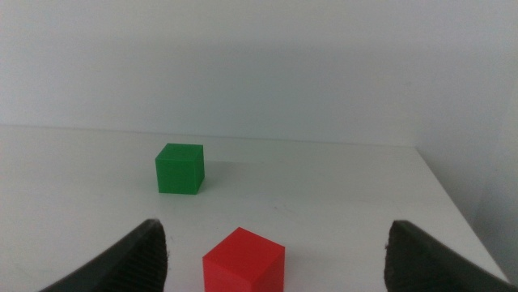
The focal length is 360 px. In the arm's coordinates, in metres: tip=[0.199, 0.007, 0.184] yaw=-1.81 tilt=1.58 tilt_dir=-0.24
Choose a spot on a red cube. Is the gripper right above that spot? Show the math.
Red cube: at (244, 261)
Where the gripper would land: below the picture
Gap right in the picture ≈ -0.016 m
Gap up in the picture ≈ 0.135 m
Picture right, in the arm's axes = (cos(yaw), sin(yaw)) = (cos(-1.81), sin(-1.81)) = (-0.237, -0.972)
Picture up, in the arm's axes = (-sin(yaw), cos(yaw)) = (0.972, -0.237)
Move = gap right * picture right + gap up * picture up = -0.016 * (-0.237, -0.972) + 0.135 * (0.972, -0.237) = (0.135, -0.016) m
Goal = tip + move = (0.199, 0.007) + (0.135, -0.016) = (0.334, -0.009) m
Length of the move = sqrt(0.135^2 + (-0.016)^2) = 0.136 m
Lined up (within 0.02 m)? 0.136 >= 0.02, so no
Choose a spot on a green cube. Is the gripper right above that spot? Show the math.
Green cube: at (179, 169)
Where the gripper would land: below the picture
Gap right in the picture ≈ -0.107 m
Gap up in the picture ≈ 0.325 m
Picture right, in the arm's axes = (cos(yaw), sin(yaw)) = (cos(-1.81), sin(-1.81)) = (-0.237, -0.972)
Picture up, in the arm's axes = (-sin(yaw), cos(yaw)) = (0.972, -0.237)
Move = gap right * picture right + gap up * picture up = -0.107 * (-0.237, -0.972) + 0.325 * (0.972, -0.237) = (0.341, 0.027) m
Goal = tip + move = (0.199, 0.007) + (0.341, 0.027) = (0.540, 0.034) m
Length of the move = sqrt(0.341^2 + 0.027^2) = 0.342 m
Lined up (within 0.02 m)? 0.342 >= 0.02, so no
